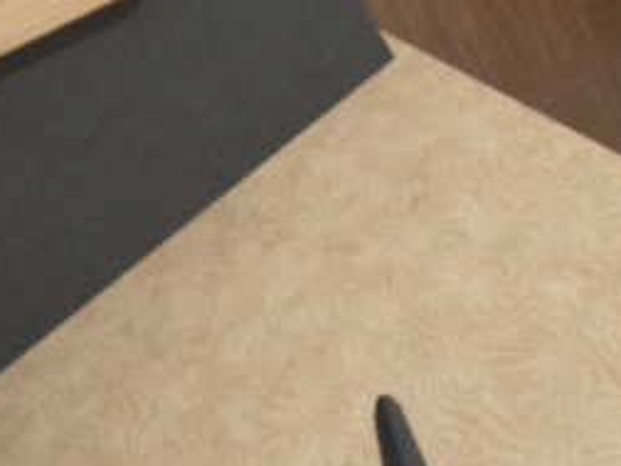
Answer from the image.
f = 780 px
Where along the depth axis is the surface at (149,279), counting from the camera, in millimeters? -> The surface at (149,279) sits about 411 mm away.
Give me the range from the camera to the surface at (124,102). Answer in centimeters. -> Roughly 38.0 cm.
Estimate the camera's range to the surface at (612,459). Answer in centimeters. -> 23.4 cm, roughly.
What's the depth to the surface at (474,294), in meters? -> Roughly 0.297 m from the viewpoint.
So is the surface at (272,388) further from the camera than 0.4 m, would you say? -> No.
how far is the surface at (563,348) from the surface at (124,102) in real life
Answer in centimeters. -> They're about 23.1 cm apart.
